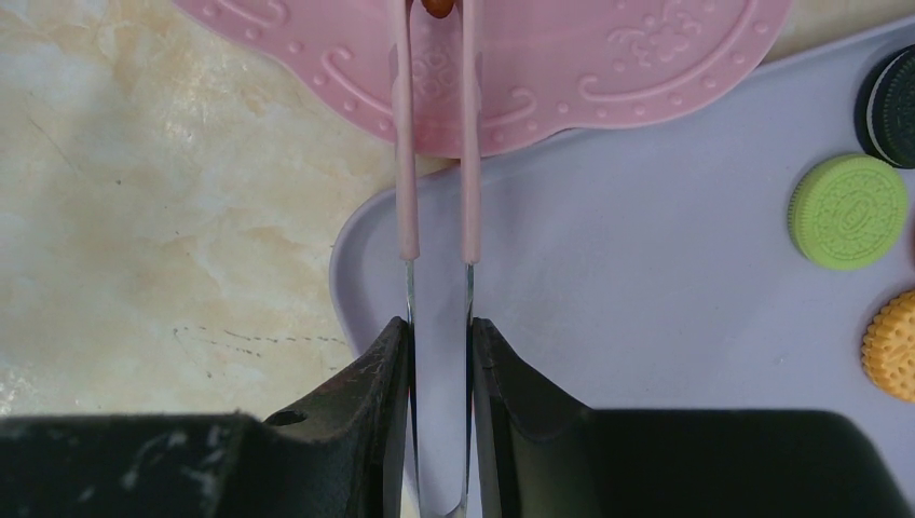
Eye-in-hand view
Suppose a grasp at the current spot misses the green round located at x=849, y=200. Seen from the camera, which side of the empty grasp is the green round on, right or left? right
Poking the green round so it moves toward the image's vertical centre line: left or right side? right
